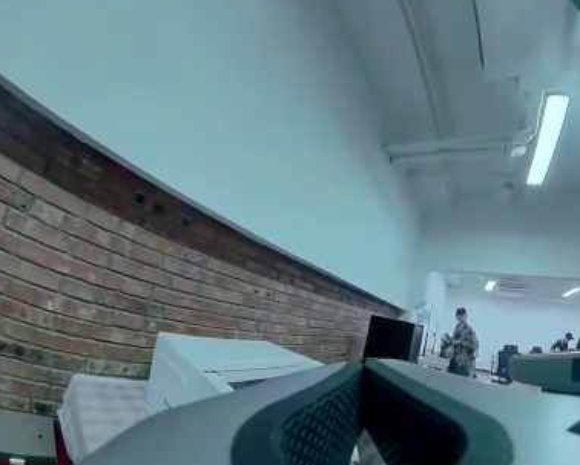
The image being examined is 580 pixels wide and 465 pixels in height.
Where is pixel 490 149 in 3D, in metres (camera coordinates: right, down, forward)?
(1.749, -0.819, 1.536)

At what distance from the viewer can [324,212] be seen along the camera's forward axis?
1.42 metres

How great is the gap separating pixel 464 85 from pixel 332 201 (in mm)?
1813

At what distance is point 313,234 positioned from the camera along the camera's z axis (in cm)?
134.9

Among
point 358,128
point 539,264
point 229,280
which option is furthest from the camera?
point 539,264

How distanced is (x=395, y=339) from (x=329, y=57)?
2.19m

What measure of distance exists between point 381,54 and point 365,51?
13.4 centimetres

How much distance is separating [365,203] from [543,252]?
2.79m

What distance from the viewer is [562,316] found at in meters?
2.60

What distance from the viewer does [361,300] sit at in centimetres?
212.5

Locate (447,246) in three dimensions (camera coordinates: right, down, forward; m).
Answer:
(2.350, 0.182, 2.941)

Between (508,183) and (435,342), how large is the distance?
3723 millimetres

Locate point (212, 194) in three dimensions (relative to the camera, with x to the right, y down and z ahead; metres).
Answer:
(-0.293, -0.144, 0.891)

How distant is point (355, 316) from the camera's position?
6.676 ft

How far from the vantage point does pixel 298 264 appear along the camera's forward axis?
145.4 cm

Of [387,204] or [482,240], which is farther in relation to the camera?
[482,240]

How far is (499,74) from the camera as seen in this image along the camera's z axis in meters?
0.96

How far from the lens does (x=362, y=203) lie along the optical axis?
71.18 inches

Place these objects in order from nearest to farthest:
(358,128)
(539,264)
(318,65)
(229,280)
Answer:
(229,280) < (318,65) < (358,128) < (539,264)

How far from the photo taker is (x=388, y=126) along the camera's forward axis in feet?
7.45

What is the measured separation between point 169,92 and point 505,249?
382.0 cm

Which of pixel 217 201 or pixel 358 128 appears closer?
pixel 217 201
